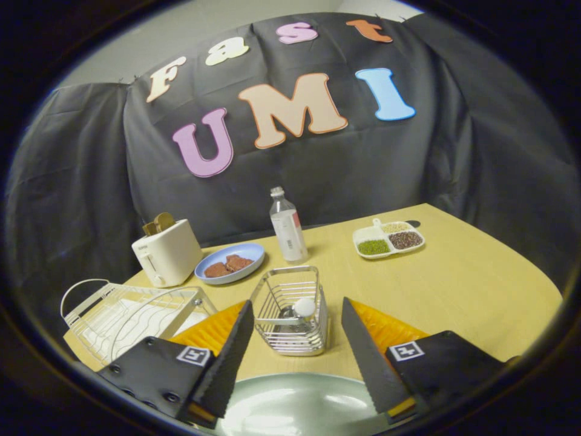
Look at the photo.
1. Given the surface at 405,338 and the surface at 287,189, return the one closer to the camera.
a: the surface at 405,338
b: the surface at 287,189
a
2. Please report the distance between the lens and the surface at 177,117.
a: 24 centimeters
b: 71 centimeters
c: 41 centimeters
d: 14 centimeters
b
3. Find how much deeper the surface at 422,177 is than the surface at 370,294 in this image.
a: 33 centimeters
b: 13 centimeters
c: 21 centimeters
a
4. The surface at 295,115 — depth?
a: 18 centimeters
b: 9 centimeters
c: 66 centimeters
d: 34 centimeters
c
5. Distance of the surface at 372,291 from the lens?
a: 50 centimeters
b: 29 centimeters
b
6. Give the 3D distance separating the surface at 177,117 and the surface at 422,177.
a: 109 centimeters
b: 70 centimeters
a
